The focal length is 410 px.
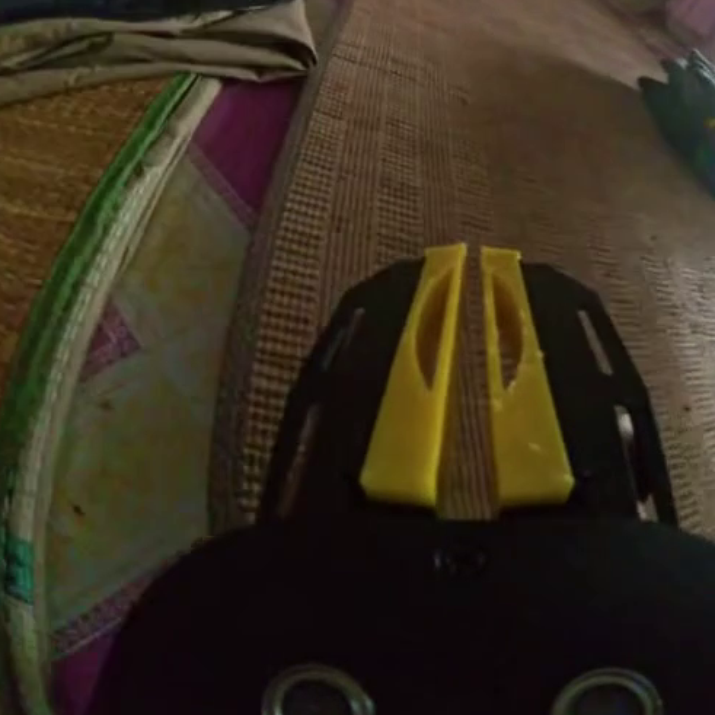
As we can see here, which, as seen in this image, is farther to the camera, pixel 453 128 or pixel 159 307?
pixel 453 128

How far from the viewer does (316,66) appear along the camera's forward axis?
1.251ft

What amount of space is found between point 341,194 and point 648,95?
798 mm

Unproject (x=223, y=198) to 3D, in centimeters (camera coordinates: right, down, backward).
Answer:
(-11.4, -12.0, -31.3)

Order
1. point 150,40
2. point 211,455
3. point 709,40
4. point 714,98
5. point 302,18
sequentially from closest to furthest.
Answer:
point 211,455 < point 150,40 < point 302,18 < point 714,98 < point 709,40

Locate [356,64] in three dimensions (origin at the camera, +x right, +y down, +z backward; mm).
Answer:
(-22, -339, -406)

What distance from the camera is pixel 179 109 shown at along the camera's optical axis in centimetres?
30.8

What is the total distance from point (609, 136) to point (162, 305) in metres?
0.657

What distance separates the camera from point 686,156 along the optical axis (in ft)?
1.769

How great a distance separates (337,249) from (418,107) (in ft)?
0.770

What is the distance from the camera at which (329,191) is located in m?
0.325

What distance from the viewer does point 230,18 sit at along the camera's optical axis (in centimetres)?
31.3

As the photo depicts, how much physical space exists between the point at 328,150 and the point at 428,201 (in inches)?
4.12

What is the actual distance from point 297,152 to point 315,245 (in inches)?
3.97

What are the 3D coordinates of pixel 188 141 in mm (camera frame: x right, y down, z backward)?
(-159, -173, -318)

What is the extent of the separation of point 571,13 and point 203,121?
1228 millimetres

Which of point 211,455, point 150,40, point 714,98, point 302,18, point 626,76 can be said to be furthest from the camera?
point 626,76

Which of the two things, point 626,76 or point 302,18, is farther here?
point 626,76

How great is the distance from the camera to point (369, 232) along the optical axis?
31.8 centimetres

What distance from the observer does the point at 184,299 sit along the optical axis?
27.8cm

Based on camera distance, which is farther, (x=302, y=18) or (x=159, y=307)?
(x=302, y=18)

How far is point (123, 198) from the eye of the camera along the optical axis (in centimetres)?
26.7

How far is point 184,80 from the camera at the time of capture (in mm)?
310
